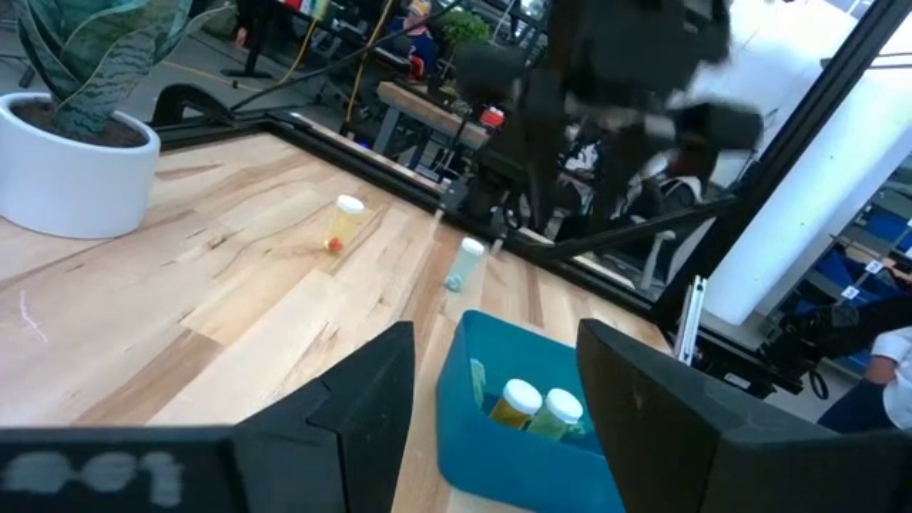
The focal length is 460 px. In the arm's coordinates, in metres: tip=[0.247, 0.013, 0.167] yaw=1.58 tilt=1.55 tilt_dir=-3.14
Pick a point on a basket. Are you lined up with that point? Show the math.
Basket: pixel (470, 442)
Going straight down, the gripper lands: below the picture
Gap right in the picture ≈ 0.068 m
Gap up in the picture ≈ 0.142 m
Picture right, in the arm's axes = (cos(yaw), sin(yaw)) = (cos(1.58), sin(1.58)) = (-0.009, 1.000)
Picture up, in the arm's axes = (-sin(yaw), cos(yaw)) = (-1.000, -0.009)
Move = gap right × picture right + gap up × picture up = 0.068 × (-0.009, 1.000) + 0.142 × (-1.000, -0.009) = (-0.143, 0.067) m
New position = tip + move = (0.247, 0.013) + (-0.143, 0.067) = (0.104, 0.080) m
Length of the move = √((-0.143)² + 0.067²) = 0.158 m
Lined up (within 0.02 m)? 0.158 ≥ 0.02, so no
